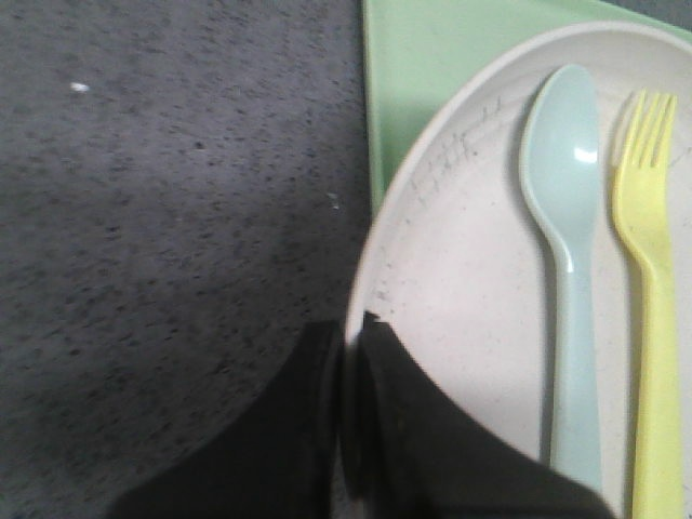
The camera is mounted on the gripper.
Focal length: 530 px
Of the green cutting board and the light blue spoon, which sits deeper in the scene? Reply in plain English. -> I'd go with the green cutting board.
